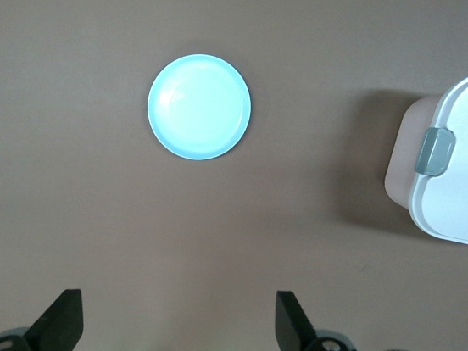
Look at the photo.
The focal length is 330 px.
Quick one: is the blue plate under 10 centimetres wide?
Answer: No
